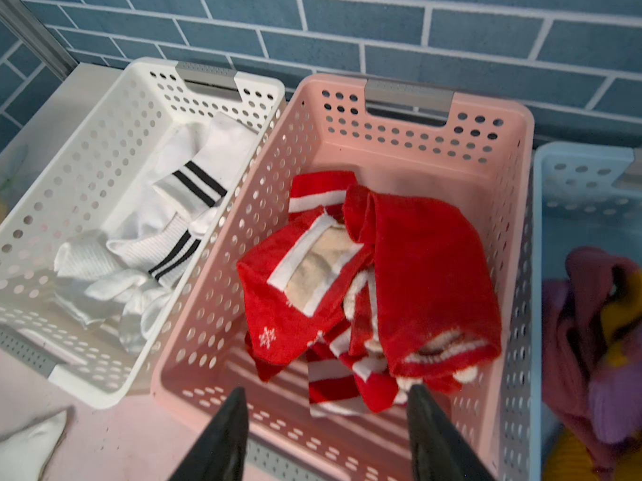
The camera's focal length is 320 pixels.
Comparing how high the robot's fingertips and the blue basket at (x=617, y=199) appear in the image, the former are lower.
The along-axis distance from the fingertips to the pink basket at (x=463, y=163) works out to 10 inches.
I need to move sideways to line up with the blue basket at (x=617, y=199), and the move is 10 inches to the right.
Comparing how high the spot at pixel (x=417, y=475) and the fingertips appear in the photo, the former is lower.
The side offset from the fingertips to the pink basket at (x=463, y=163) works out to 6 inches to the right.
